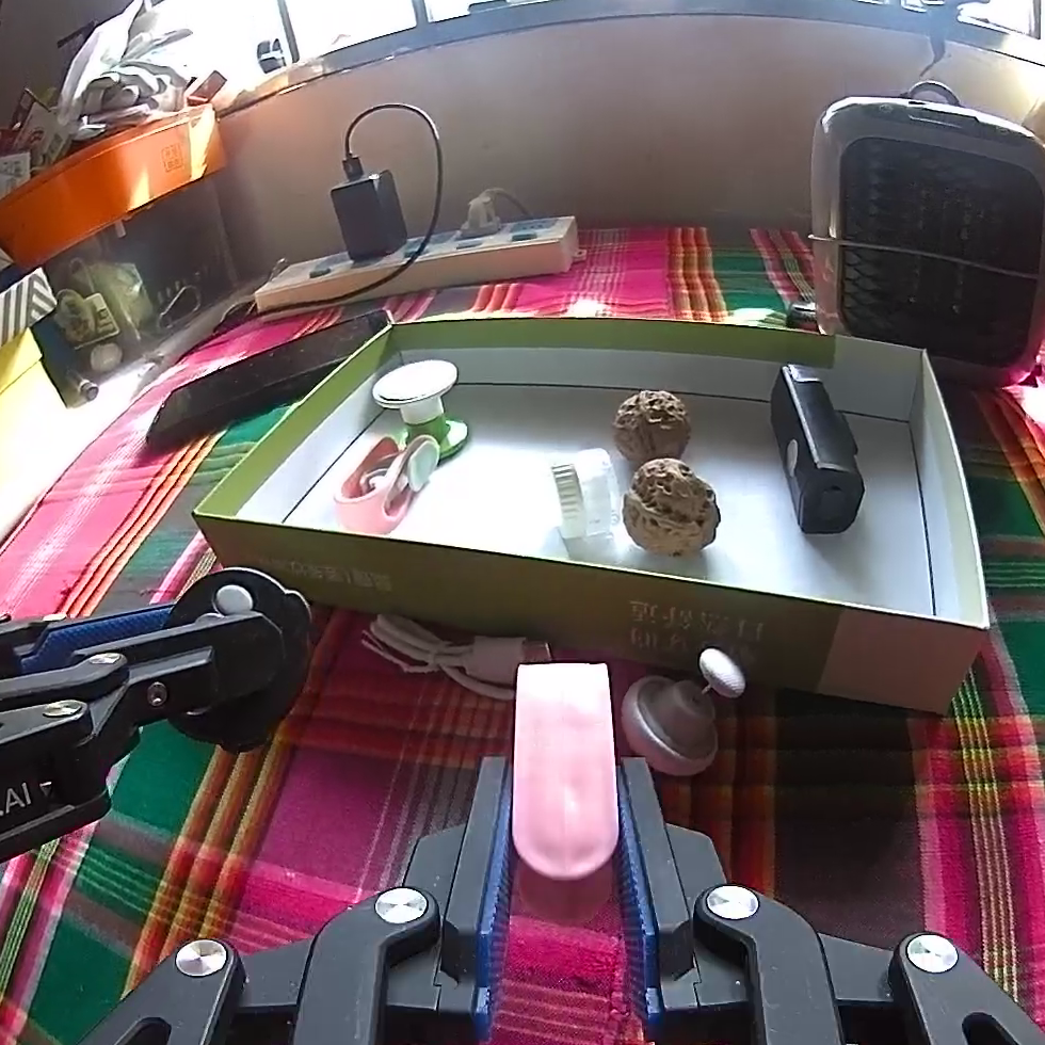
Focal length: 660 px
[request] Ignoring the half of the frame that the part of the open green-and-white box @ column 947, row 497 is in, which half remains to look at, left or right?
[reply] left
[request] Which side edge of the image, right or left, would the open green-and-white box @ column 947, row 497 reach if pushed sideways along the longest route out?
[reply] left
